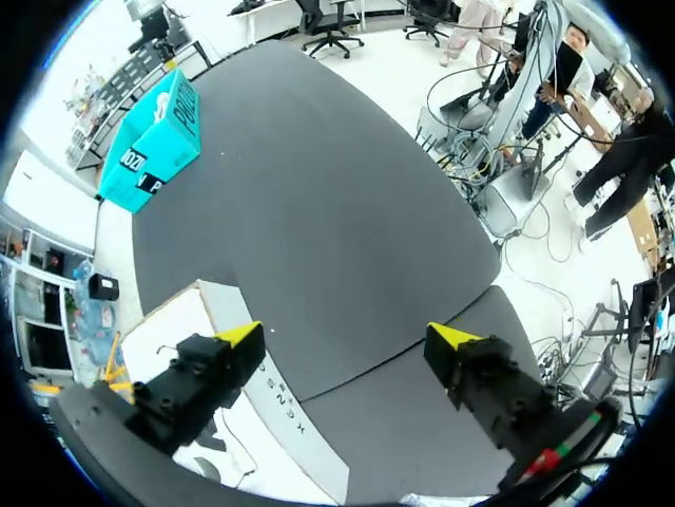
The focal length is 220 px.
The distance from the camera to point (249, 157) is 0.407 metres.
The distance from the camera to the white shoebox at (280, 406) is 0.234 metres.
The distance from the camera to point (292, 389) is 0.290 metres.
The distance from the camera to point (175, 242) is 0.377 metres.
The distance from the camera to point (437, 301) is 0.304 metres.
